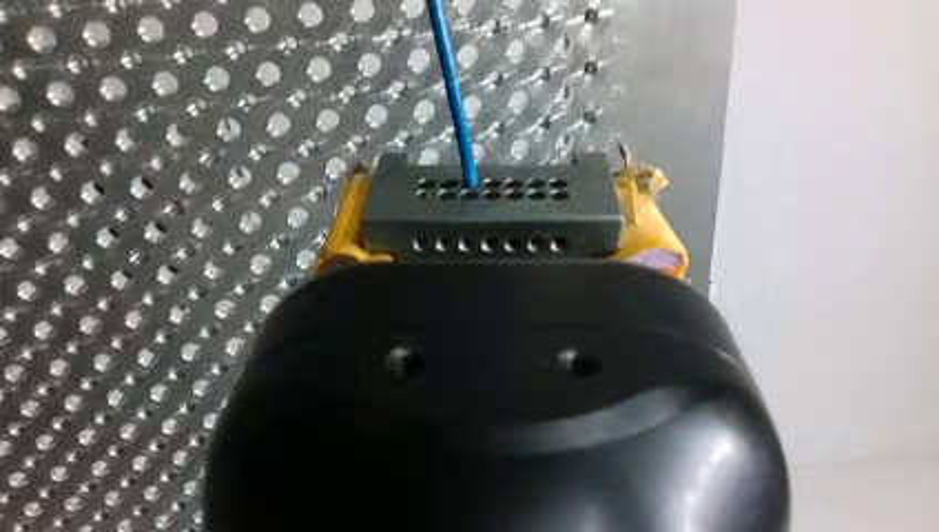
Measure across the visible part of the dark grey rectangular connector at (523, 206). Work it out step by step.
True span ≈ 4.7 cm
Endpoints: (366, 206), (618, 206)
Span in the image = 618 - 366 = 252 px
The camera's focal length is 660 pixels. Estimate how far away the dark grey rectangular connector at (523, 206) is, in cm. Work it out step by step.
Depth = focal length * true span / span in the image = 660 * 4.7 / 252 = 12.3 cm
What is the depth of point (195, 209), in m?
0.287
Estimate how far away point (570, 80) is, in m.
0.282
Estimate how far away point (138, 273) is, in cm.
29.7
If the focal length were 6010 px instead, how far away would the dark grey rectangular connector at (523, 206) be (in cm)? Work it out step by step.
Depth = focal length * true span / span in the image = 6010 * 4.7 / 252 = 112.1 cm
